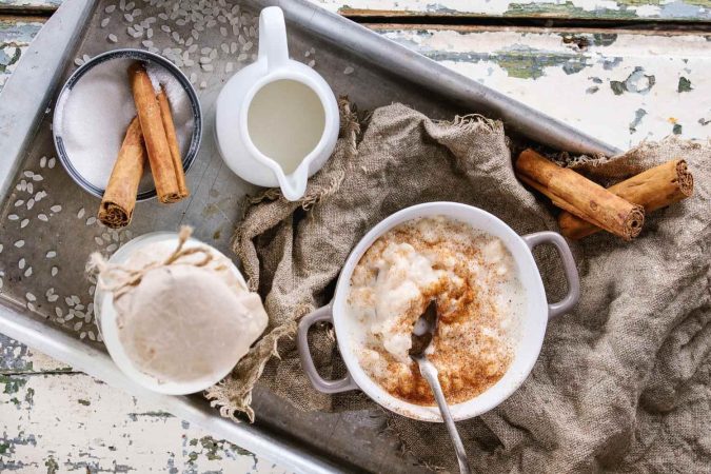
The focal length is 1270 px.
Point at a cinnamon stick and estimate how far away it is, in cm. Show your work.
Position in the image: (154, 135)
Edges: (136, 63), (171, 201)
Size in pixels = √((171 − 136)² + (201 − 63)²) = 142 px
Physical size ≈ 8.2 cm
Distance = focal length × physical size ÷ size in pixels = 1270 × 8.2 ÷ 142 = 73.3 cm
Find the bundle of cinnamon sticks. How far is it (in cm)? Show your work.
Position in the image: (601, 200)
Edges: (517, 175), (688, 196)
Size in pixels = √((688 − 517)² + (196 − 175)²) = 172 px
Physical size ≈ 10.2 cm
Distance = focal length × physical size ÷ size in pixels = 1270 × 10.2 ÷ 172 = 75.3 cm
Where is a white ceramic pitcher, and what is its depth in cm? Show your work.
Position in the image: (244, 97)
Edges: (270, 6), (287, 198)
Size in pixels = √((287 − 270)² + (198 − 6)²) = 193 px
Physical size ≈ 11.0 cm
Distance = focal length × physical size ÷ size in pixels = 1270 × 11.0 ÷ 193 = 72.4 cm
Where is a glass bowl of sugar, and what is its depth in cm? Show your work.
Position in the image: (113, 114)
Edges: (57, 149), (188, 80)
Size in pixels = √((188 − 57)² + (149 − 80)²) = 148 px
Physical size ≈ 8.6 cm
Distance = focal length × physical size ÷ size in pixels = 1270 × 8.6 ÷ 148 = 73.8 cm
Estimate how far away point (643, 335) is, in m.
0.758
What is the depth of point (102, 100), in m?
0.746
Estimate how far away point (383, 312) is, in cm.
73.5
